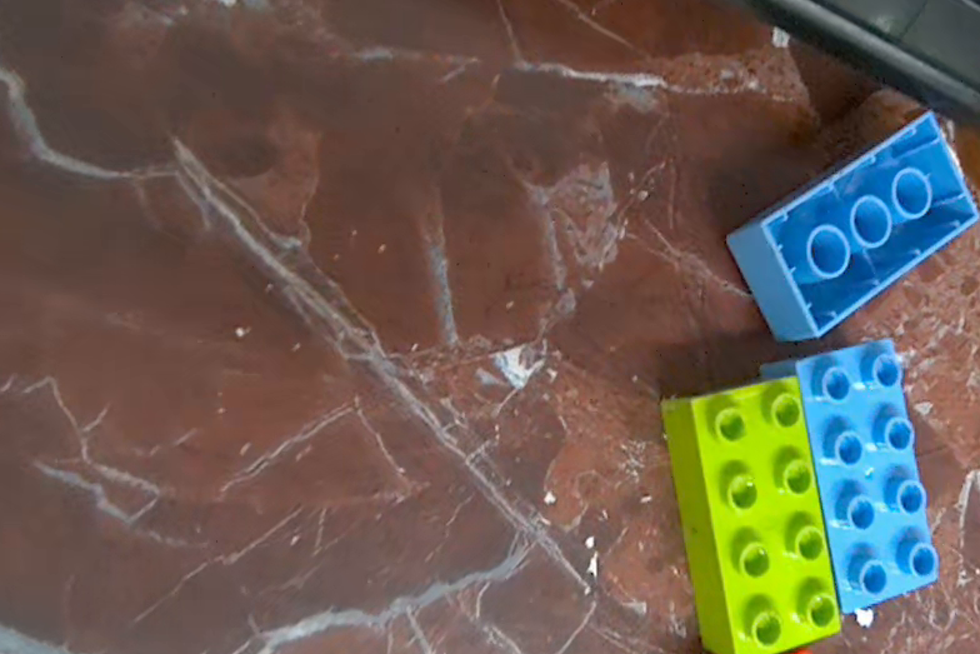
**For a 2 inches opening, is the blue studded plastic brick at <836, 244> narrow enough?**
yes

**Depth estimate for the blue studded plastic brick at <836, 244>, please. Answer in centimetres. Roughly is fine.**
roughly 22 centimetres

